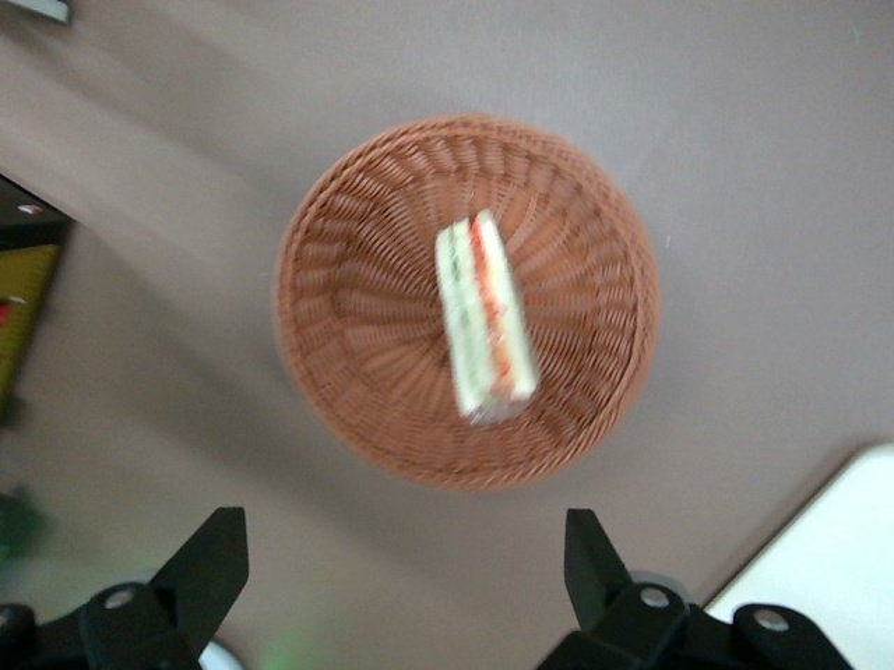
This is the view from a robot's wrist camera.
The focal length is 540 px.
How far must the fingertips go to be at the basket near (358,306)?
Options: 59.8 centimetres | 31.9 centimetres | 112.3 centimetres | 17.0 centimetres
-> 31.9 centimetres
